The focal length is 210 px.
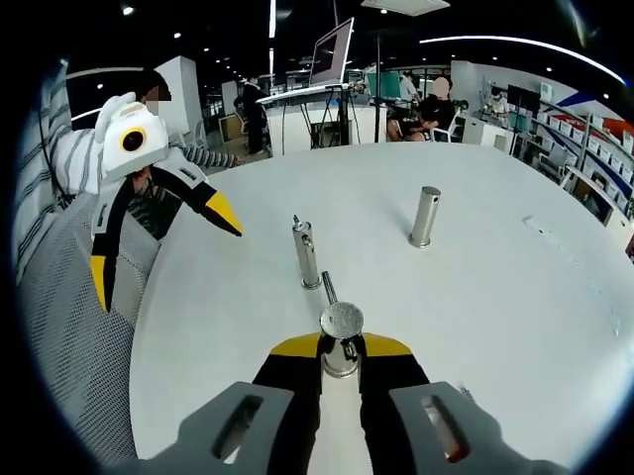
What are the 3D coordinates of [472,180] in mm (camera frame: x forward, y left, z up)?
(358, -301, 130)

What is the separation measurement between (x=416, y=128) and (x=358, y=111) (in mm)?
685

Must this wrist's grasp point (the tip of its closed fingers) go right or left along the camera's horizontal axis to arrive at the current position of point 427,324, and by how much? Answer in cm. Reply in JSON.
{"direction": "right", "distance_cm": 7.4}

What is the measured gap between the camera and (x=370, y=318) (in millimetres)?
157

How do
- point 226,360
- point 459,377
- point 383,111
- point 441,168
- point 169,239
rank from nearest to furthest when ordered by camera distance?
1. point 459,377
2. point 226,360
3. point 169,239
4. point 441,168
5. point 383,111

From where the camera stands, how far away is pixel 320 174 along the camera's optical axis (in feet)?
1.253

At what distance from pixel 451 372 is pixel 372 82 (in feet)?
6.941

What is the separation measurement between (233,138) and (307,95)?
14.489 ft

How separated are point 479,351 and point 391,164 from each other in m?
0.387

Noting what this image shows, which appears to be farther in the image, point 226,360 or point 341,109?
point 341,109

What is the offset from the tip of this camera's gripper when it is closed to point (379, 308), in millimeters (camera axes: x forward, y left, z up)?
(37, -37, 7)

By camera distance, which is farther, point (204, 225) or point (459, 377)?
point (204, 225)

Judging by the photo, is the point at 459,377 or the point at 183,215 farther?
the point at 183,215

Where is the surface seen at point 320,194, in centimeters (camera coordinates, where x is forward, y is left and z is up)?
(31.9, 1.5, 7.3)

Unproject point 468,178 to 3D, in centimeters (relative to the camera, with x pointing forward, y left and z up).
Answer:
(36.6, -29.6, 13.6)

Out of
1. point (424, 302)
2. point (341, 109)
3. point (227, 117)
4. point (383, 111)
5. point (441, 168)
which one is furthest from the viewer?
point (227, 117)

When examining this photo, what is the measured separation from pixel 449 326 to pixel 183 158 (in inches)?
12.04

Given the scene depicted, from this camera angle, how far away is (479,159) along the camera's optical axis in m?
0.488

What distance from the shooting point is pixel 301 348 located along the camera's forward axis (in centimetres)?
8.9

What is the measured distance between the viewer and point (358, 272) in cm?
19.4

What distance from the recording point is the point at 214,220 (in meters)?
0.180

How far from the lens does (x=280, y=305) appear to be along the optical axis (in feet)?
0.557

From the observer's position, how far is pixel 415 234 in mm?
210

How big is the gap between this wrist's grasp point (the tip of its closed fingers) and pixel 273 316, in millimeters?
63

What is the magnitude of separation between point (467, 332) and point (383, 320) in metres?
0.074

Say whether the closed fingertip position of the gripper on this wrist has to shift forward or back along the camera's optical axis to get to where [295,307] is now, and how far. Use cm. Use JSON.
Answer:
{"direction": "forward", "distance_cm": 4.3}

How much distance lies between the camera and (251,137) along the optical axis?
10.748 feet
